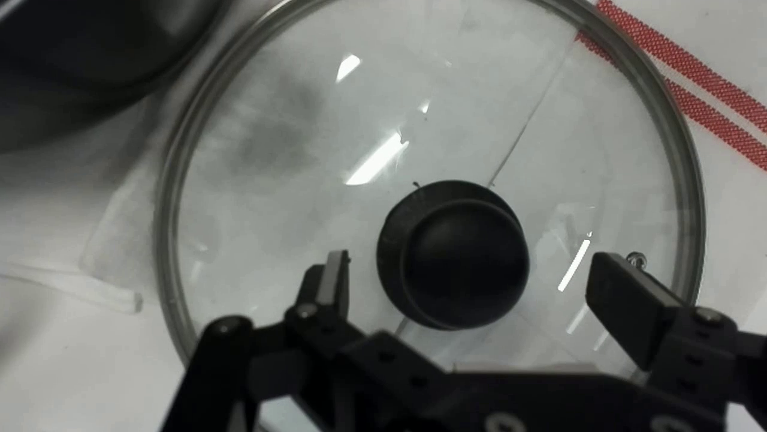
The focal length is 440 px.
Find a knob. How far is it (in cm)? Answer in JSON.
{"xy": [467, 264], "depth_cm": 16.9}
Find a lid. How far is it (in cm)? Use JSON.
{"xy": [269, 210], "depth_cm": 20.7}
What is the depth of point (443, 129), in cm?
20.8
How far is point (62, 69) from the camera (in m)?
0.131
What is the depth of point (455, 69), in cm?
20.6
